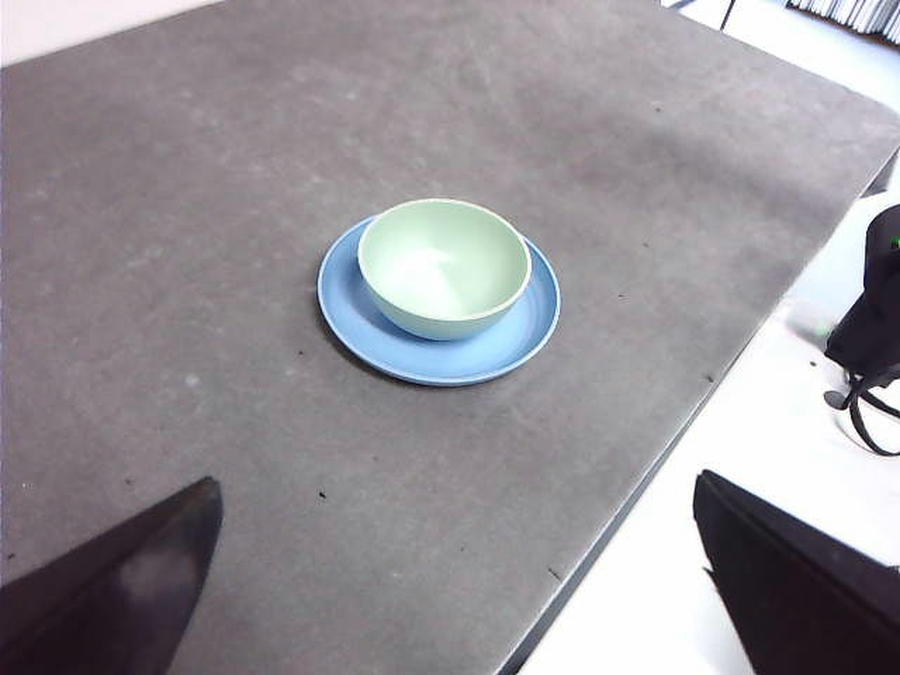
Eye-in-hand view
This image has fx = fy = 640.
> Along the gripper's forward direction, how far do the fingertips have left to the bowl at (x=443, y=265), in cm?
about 44.1 centimeters
> Where does the bowl at (x=443, y=265) sit, left or right, with respect to the gripper?
left
